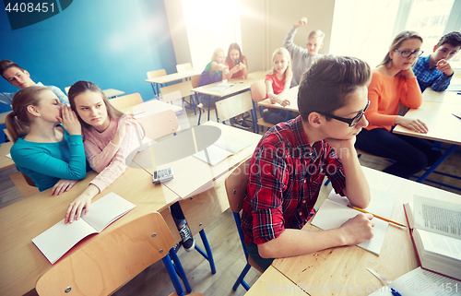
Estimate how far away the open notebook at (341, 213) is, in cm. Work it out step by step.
Edge pixels: (316, 210), (383, 241)
Real span ~ 28.8 cm
Span in pixels = sqrt((383 - 316)**2 + (241 - 210)**2) = 74 px
Focal length ~ 200 px
Depth = focal length * real span / span in pixels = 200 * 28.8 / 74 = 77.8 cm
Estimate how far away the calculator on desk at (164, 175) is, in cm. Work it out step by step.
Edge pixels: (152, 180), (173, 175)
Real span ~ 13.1 cm
Span in pixels = sqrt((173 - 152)**2 + (180 - 175)**2) = 22 px
Depth = focal length * real span / span in pixels = 200 * 13.1 / 22 = 119.1 cm
